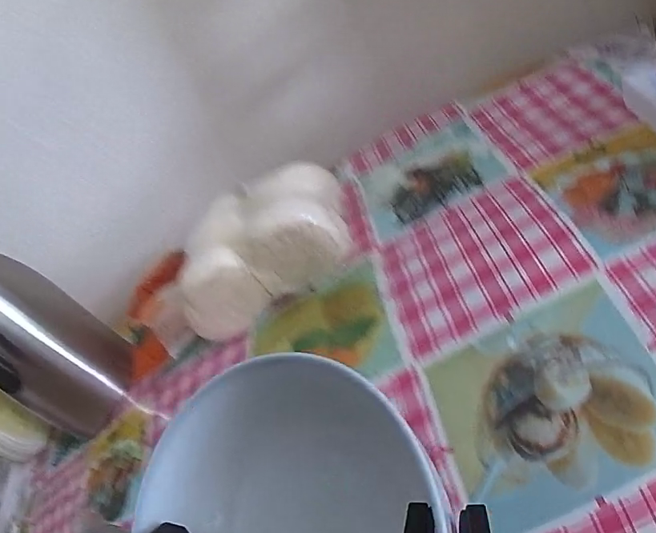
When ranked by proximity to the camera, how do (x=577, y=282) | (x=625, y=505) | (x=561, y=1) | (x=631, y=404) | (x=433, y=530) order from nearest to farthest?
(x=433, y=530)
(x=625, y=505)
(x=631, y=404)
(x=577, y=282)
(x=561, y=1)

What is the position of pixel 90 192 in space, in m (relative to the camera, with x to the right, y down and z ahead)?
(-0.287, -0.103, 0.545)

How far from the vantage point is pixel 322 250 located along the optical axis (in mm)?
370

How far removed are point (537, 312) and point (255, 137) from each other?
38.9 centimetres

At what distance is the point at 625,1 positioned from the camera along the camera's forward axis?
0.455 m

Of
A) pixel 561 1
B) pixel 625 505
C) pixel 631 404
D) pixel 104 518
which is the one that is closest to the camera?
pixel 625 505

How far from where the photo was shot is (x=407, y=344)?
0.295 meters

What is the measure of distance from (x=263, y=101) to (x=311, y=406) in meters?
0.445

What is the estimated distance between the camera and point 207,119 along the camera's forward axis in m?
0.524

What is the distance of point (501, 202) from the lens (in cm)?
33.9

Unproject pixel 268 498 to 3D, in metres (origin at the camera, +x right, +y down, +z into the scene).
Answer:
(-0.022, 0.074, 0.149)

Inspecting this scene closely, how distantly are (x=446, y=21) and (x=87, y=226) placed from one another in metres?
0.469

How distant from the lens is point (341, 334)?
0.336 meters

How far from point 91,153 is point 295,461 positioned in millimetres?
501

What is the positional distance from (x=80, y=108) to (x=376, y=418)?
52.2 centimetres

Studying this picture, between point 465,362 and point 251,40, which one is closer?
point 465,362

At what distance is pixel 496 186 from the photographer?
0.357m

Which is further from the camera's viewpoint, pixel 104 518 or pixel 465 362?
pixel 104 518

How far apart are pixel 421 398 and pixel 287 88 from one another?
38.4cm

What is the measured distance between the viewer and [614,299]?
0.233 meters

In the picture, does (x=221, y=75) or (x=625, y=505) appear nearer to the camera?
(x=625, y=505)

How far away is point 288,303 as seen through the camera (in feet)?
1.304

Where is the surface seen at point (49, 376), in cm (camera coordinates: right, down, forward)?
(-28.9, 8.9, 43.7)
